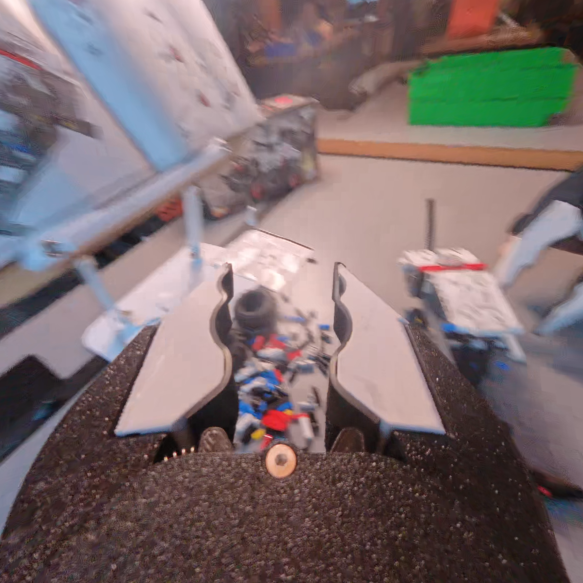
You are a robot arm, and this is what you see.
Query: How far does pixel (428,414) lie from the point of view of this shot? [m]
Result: About 0.065 metres
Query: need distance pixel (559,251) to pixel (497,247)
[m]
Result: About 0.068 metres
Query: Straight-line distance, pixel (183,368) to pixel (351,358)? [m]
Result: About 0.050 metres
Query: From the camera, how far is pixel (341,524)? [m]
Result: About 0.043 metres
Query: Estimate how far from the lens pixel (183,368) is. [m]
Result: About 0.076 metres
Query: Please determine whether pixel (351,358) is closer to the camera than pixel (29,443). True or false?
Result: True
